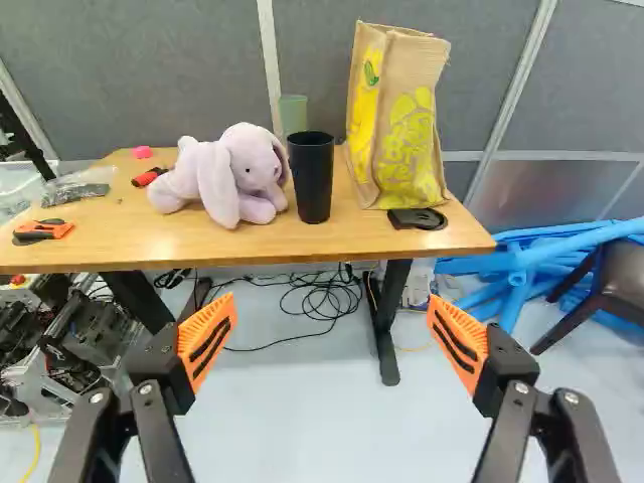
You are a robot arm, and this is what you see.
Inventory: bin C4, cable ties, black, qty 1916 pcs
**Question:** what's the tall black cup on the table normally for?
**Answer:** It's used for holding drinks.

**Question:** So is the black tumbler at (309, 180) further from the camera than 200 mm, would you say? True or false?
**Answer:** True.

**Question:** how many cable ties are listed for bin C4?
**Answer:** 1916 pcs

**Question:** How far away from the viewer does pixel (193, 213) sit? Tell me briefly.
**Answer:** Roughly 543 mm.

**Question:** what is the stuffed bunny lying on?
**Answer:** the wooden table

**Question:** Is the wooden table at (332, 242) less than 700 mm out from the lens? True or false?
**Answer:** True.

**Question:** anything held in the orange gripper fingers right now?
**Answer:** no, nothing

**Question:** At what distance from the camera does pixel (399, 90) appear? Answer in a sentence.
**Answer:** That's 393 mm.

